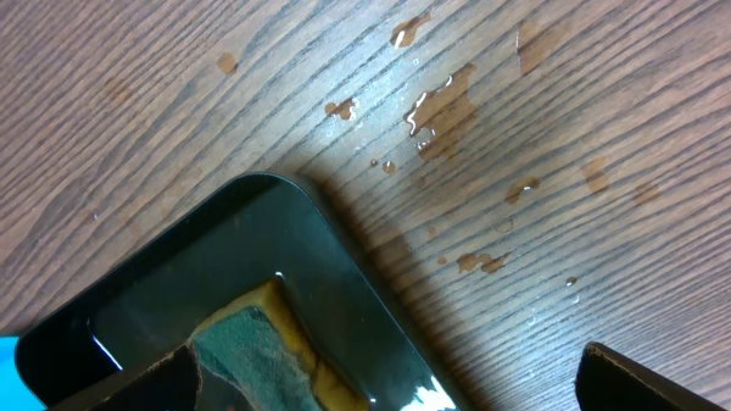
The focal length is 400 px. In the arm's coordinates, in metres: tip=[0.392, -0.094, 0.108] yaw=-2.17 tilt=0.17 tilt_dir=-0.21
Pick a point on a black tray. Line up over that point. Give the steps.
Black tray: pixel (183, 293)
Spot straight below the gripper: (402, 227)
Error right in the image: about -0.124 m
Error up in the image: about -0.044 m
Image right, in the arm's axes = (cos(yaw), sin(yaw)) = (cos(-2.17), sin(-2.17)) = (-0.564, -0.826)
Image up, in the arm's axes = (-sin(yaw), cos(yaw)) = (0.826, -0.564)
Move = error right * image right + error up * image up = -0.124 * (-0.564, -0.826) + (-0.044) * (0.826, -0.564) = (0.034, 0.127) m
Goal = tip + move = (0.392, -0.094) + (0.034, 0.127) = (0.426, 0.033) m
Length of the move = sqrt(0.034^2 + 0.127^2) = 0.131 m
Lined up before the move (within 0.02 m)? 0.131 >= 0.02, so no
